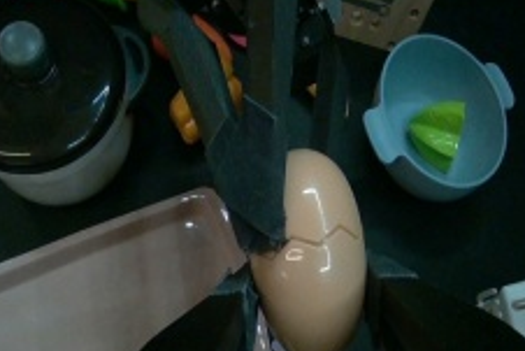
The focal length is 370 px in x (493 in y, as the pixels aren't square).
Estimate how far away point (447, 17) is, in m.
0.43
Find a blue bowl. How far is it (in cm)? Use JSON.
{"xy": [421, 73], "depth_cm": 34.5}
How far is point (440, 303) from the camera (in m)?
0.10
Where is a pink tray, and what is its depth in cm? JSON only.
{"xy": [70, 314], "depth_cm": 25.8}
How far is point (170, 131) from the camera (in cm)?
31.8
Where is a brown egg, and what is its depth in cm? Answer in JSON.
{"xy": [312, 291], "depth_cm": 10.9}
